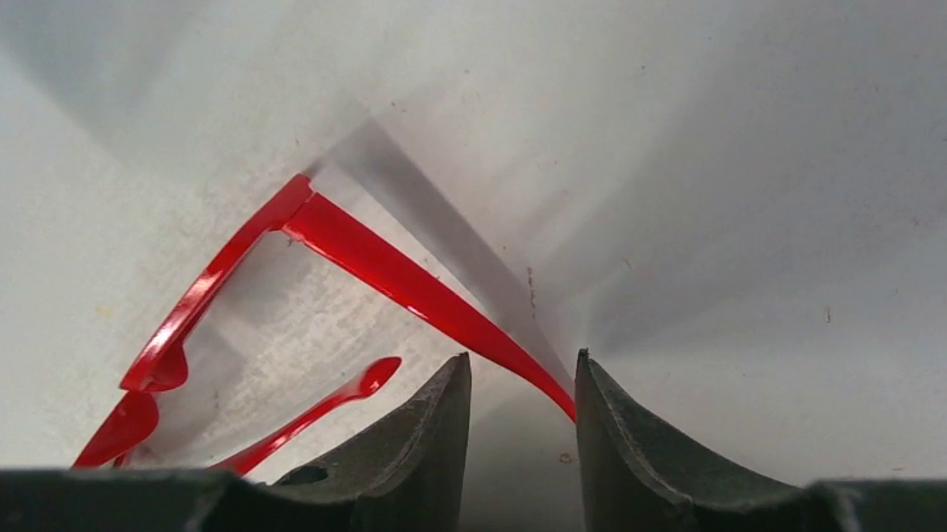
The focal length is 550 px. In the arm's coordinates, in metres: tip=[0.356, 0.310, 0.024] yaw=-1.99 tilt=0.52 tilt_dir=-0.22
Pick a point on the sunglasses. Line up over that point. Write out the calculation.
Sunglasses: pixel (392, 274)
Spot straight below the gripper: (521, 364)
Offset right in the image ≈ -0.029 m
Offset up in the image ≈ 0.030 m
Image right, in the arm's axes = (cos(yaw), sin(yaw)) = (cos(-1.99), sin(-1.99)) = (-0.407, -0.913)
Image up, in the arm's axes = (-sin(yaw), cos(yaw)) = (0.913, -0.407)
Move = offset right * image right + offset up * image up = -0.029 * (-0.407, -0.913) + 0.030 * (0.913, -0.407) = (0.039, 0.014) m
Goal = tip + move = (0.356, 0.310) + (0.039, 0.014) = (0.395, 0.324) m
Distance to move = sqrt(0.039^2 + 0.014^2) = 0.041 m
Lined up before moving (within 0.02 m)? 0.041 >= 0.02, so no
